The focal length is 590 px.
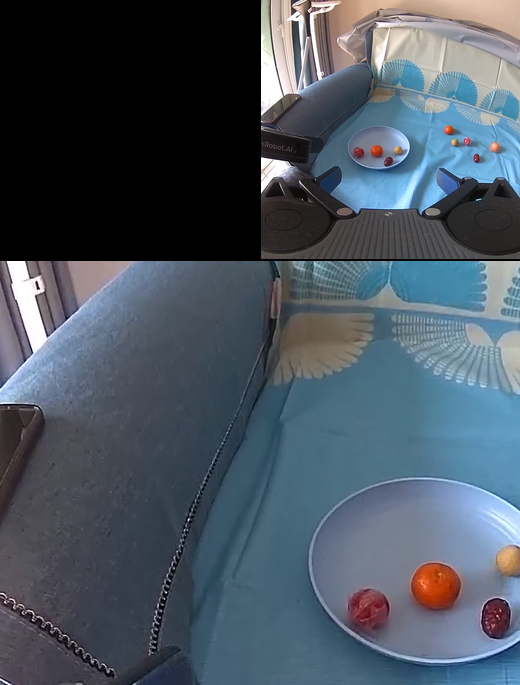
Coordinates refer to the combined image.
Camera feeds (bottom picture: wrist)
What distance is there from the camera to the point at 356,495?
51.0cm

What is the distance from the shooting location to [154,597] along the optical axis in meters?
0.406

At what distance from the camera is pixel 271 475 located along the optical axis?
570 mm

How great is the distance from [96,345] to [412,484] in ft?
1.016

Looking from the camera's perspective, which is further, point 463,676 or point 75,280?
point 75,280

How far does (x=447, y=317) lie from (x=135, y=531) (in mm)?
555

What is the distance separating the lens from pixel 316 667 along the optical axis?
1.319 feet

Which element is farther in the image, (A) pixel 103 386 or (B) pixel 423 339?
(B) pixel 423 339

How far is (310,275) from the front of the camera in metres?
0.757

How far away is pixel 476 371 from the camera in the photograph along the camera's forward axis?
0.694 meters

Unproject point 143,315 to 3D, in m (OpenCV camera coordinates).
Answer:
(-0.117, -0.151, 0.546)

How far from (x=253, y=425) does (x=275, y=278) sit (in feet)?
0.739

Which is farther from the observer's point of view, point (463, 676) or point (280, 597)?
point (280, 597)

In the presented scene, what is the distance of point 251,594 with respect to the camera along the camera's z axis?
45.2 centimetres

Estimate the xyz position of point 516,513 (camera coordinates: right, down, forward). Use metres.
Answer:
(0.221, 0.034, 0.470)

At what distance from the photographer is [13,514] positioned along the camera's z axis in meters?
0.341

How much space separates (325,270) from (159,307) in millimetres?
284
